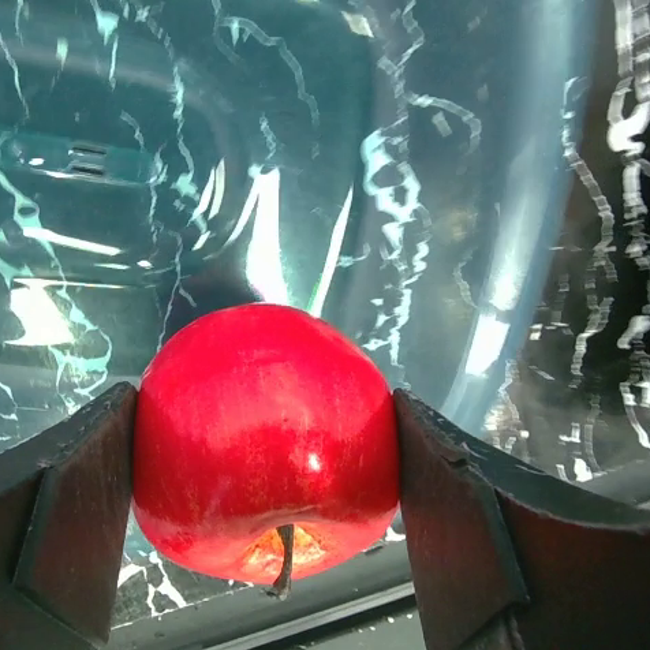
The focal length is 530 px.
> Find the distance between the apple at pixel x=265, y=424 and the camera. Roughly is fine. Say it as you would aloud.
twelve centimetres
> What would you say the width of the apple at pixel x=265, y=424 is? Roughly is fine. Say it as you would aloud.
seven centimetres
